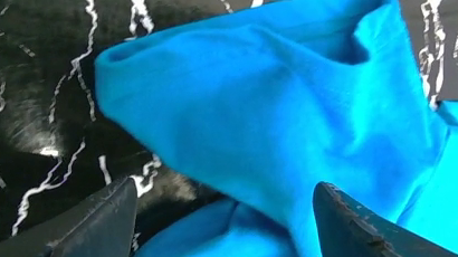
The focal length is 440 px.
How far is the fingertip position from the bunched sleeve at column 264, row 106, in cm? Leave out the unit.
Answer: 3.5
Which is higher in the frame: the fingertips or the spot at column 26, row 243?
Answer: the fingertips
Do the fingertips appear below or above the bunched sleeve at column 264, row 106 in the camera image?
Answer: below
